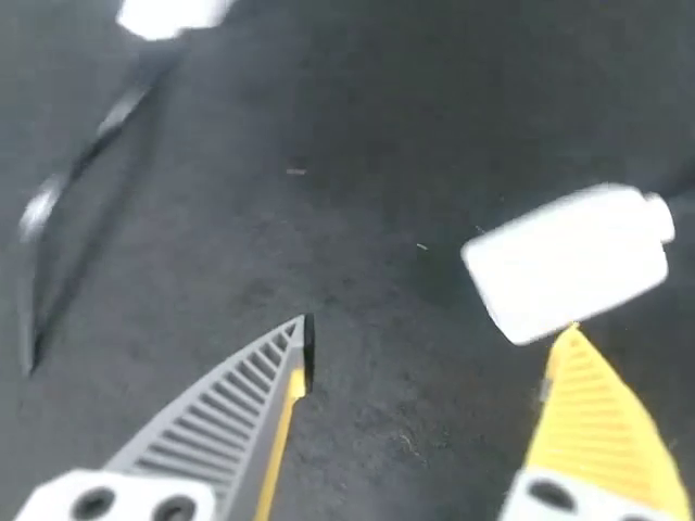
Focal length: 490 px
dist pixel (x=387, y=269) to pixel (x=143, y=341) in mm?
=> My estimate is 89 mm.
What is the distance between pixel (x=142, y=168) and pixel (x=311, y=90), measured point to point in mm?
=> That's roughly 61 mm.
Give the 3D distance separating pixel (x=116, y=16) and pixel (x=690, y=254). (in mm)
=> Roughly 191 mm in a straight line.
What's the distance from my viewpoint to pixel (x=143, y=341) in mm?
=> Close to 174 mm.
Give me the depth of pixel (x=376, y=405). (in mm)
=> Somewhere near 170 mm.
